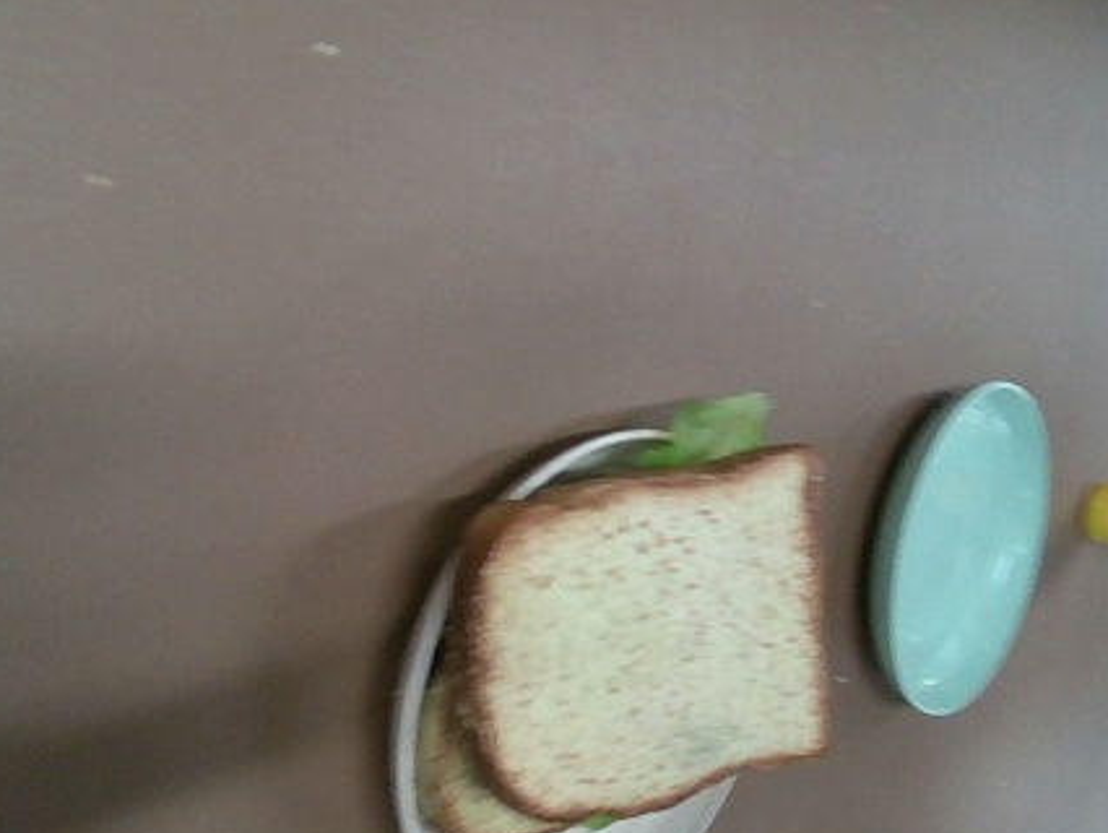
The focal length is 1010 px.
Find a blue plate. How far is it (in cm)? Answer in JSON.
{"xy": [963, 519], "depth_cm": 62.5}
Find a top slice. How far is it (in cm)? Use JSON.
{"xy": [641, 613], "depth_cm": 34.0}
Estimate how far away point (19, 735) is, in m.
0.255
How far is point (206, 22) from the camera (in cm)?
25.7
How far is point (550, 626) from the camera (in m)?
0.318
